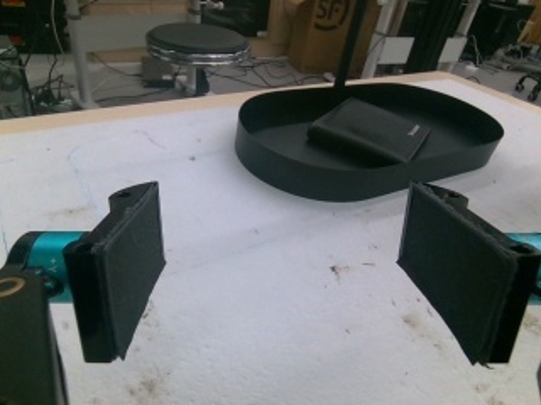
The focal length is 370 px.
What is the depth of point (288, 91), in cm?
38.6
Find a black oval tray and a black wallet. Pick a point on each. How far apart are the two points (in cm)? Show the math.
Black oval tray: pixel (313, 172), depth ~ 27.5 cm
Black wallet: pixel (360, 130), depth ~ 36.1 cm
Difference in the image plane ~ 7.8 cm
Depth difference = 36.1 - 27.5 = 8.6 cm
Total distance = sqrt(difference in the image plane**2 + depth difference**2) = sqrt(7.8**2 + 8.6**2) = 11.6 cm
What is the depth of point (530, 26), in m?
3.45
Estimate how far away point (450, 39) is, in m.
2.25
